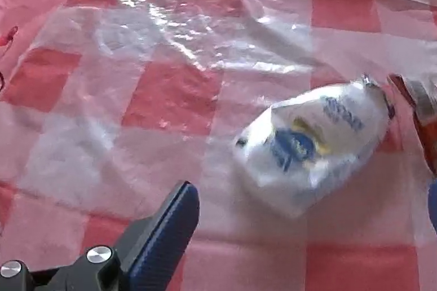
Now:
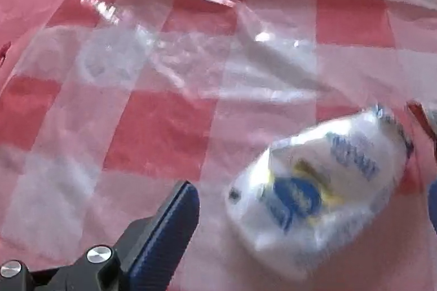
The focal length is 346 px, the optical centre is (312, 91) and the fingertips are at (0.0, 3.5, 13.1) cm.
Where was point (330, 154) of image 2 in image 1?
[323, 111]
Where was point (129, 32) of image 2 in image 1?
[144, 14]
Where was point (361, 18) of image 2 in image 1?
[352, 7]
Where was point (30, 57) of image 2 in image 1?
[50, 32]
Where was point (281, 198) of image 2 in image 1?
[281, 145]
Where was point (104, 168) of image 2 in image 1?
[122, 125]
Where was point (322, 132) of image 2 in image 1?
[316, 95]
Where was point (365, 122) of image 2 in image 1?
[353, 88]
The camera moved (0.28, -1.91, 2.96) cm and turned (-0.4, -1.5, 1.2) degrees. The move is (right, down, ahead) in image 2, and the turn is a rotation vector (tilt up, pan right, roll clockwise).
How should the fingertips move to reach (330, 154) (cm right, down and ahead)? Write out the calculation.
Same point in image 1: (323, 111)
Lens distortion: small
With the camera's turn undone = (323, 111) rotated by (0.4, 1.5, -1.2) degrees = (332, 108)
Parallax in y = 108 - 154 = -46 px
Pixels from centre = 108 - 91 = 17 px
Depth = (focal length · move down - pixels from centre · move ahead) / parallax = (346 · (-1.91) - 17 · 2.96) / (-46) = (-660.86 - 50.32) / (-46) = -711.18 / (-46) = 15.5 cm
Right of the camera = (x - centre x) · depth / focal length = (330 - 312) · 15.5 / 346 = 0.8 cm
Down from the camera = (y - centre y) · depth / focal length = (154 - 91) · 15.5 / 346 = 2.8 cm
From the fingertips = (right, down, depth) - fingertips = (0.8, 2.8, 15.5) - (0.0, 3.5, 13.1) = (0.8, -0.7, 2.4) cm
Between the fingers? no
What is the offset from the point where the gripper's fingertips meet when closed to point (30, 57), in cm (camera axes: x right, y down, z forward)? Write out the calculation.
Same point in image 1: (50, 32)
Lens distortion: too large to triangulate
Estimated depth ≈ 19.7 cm
Right of the camera ≈ -21.4 cm
Down from the camera ≈ -2.6 cm
From the fingertips = (right, down, depth) - fingertips = (-21.4, -2.6, 19.7) - (0.0, 3.5, 13.1) = (-21.4, -6.1, 6.6) cm
Between the fingers? no
